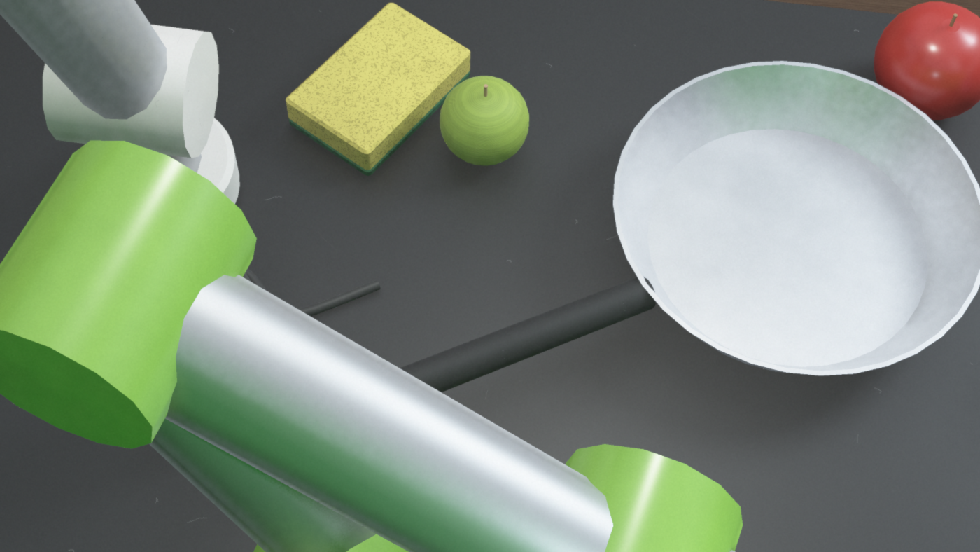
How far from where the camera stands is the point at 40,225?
1.731ft

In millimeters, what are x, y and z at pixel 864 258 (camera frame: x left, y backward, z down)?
(-248, -963, -11)

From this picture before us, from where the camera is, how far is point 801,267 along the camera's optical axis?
3.143 ft

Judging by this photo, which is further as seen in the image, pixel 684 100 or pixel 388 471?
pixel 684 100

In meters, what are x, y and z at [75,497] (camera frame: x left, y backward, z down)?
(0.247, -0.867, 0.132)

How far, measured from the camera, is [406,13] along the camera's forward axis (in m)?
1.030

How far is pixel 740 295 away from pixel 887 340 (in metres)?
0.096

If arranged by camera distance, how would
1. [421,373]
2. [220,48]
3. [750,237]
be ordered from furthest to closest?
[220,48] > [750,237] > [421,373]

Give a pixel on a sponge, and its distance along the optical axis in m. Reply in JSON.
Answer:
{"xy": [378, 88], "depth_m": 0.995}

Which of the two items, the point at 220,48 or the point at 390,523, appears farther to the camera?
the point at 220,48

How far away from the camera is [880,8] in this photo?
226.3 centimetres

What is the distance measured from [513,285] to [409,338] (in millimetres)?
78

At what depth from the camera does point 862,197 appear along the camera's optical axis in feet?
3.241

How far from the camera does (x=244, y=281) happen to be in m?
0.559

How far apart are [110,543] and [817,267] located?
47.8 cm

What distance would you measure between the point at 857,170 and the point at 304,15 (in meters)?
0.410

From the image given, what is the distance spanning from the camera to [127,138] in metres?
0.865

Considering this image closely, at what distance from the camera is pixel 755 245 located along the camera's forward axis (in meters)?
0.966
